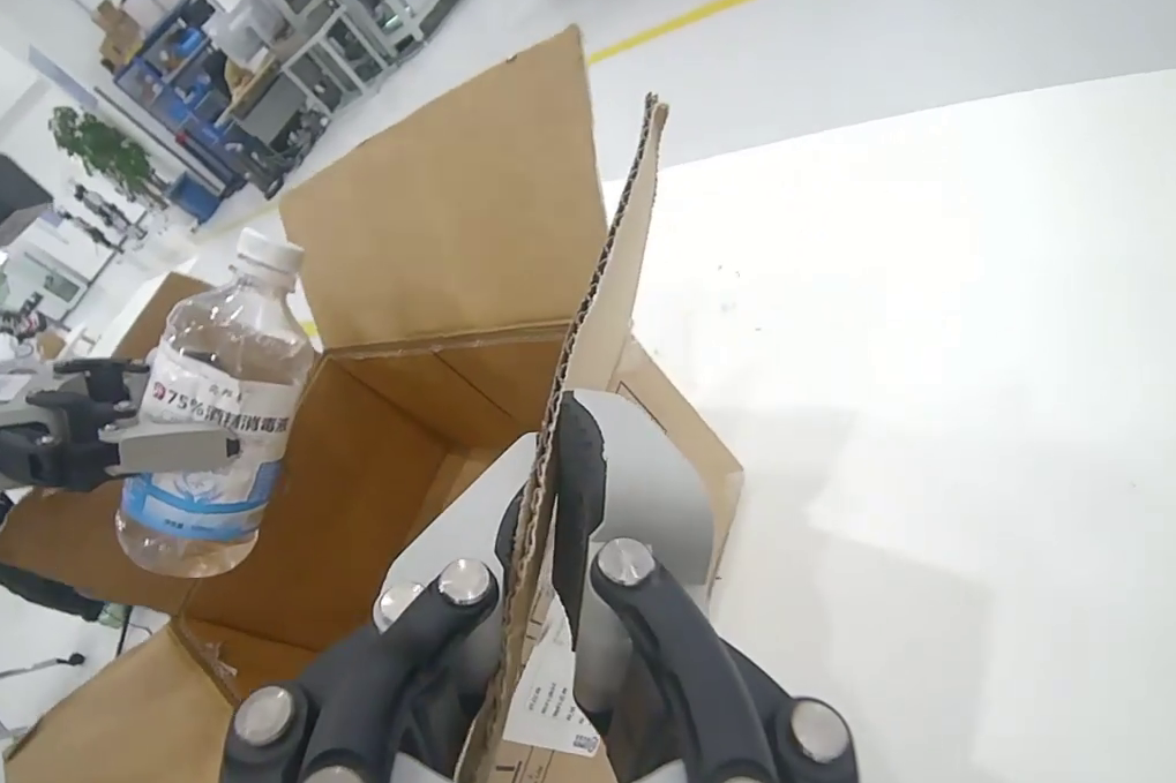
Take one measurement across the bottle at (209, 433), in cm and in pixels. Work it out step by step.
True size ≈ 18.1 cm
Opposite edges: (166, 574), (270, 240)
Size in pixels = sqrt((270 - 166)^2 + (574 - 240)^2) = 350 px
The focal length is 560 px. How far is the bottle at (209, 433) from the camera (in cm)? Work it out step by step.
Distance from the camera = focal length * true size / size in pixels = 560 * 18.1 / 350 = 29.0 cm
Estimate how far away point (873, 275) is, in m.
0.375
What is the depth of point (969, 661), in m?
0.245
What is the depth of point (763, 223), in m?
0.462
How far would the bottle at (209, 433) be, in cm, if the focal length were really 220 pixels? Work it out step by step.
Distance from the camera = focal length * true size / size in pixels = 220 * 18.1 / 350 = 11.4 cm
